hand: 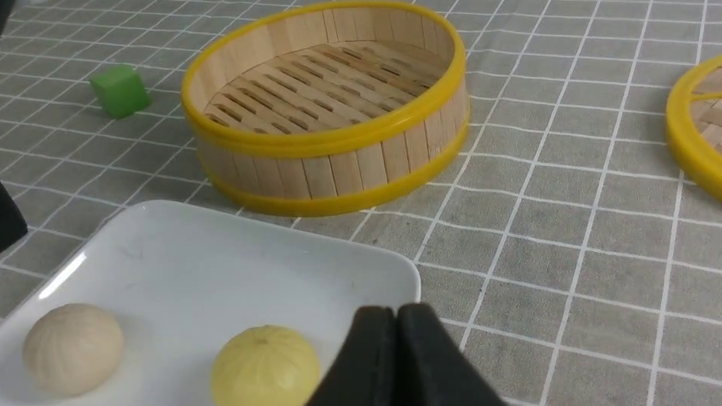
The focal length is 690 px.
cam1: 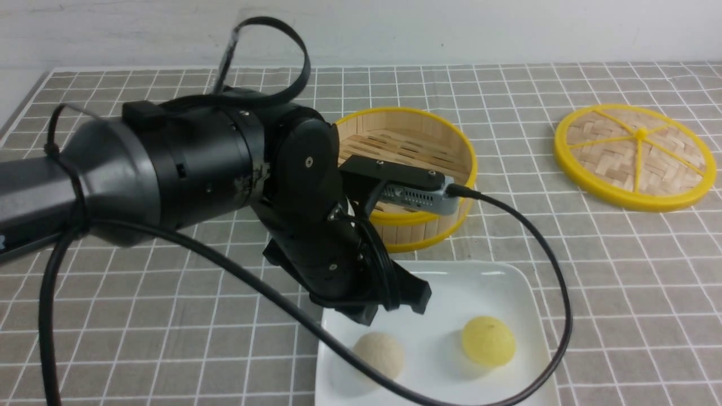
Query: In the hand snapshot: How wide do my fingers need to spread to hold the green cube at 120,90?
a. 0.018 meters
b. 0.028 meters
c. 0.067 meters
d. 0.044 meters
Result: d. 0.044 meters
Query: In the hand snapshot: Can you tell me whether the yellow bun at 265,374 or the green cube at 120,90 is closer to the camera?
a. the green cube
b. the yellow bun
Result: b. the yellow bun
